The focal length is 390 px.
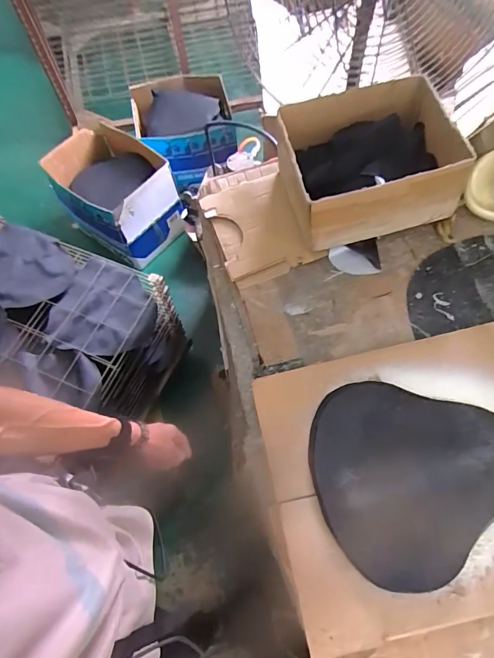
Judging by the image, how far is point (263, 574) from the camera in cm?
125.8

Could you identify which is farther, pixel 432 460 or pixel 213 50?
pixel 213 50

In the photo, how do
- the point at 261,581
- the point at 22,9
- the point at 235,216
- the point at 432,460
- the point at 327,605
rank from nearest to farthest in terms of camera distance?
the point at 327,605
the point at 432,460
the point at 235,216
the point at 261,581
the point at 22,9

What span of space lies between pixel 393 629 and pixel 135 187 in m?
1.69

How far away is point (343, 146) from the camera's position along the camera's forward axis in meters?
0.89

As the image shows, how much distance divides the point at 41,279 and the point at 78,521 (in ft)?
3.51

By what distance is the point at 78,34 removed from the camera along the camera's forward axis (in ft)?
7.89

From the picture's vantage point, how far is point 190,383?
1513 millimetres

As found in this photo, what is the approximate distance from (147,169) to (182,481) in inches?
53.19

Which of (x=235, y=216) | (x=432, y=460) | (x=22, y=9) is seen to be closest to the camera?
(x=432, y=460)

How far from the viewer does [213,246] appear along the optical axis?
0.97m

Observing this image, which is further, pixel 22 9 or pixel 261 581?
pixel 22 9

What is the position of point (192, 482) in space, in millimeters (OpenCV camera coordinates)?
(-199, 584, 1390)

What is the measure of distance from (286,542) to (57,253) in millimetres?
1171

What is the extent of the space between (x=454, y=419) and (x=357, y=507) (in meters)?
0.24

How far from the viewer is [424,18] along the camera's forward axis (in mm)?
1026

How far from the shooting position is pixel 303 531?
24.47 inches

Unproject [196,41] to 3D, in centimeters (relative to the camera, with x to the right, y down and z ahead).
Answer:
(-25.9, -153.6, 247.7)

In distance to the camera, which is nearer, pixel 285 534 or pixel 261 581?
pixel 285 534

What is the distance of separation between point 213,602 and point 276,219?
122.4cm

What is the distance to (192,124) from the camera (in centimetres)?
215.8

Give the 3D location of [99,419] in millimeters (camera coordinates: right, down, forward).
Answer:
(-214, 139, 574)

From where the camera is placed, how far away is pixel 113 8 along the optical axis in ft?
7.53
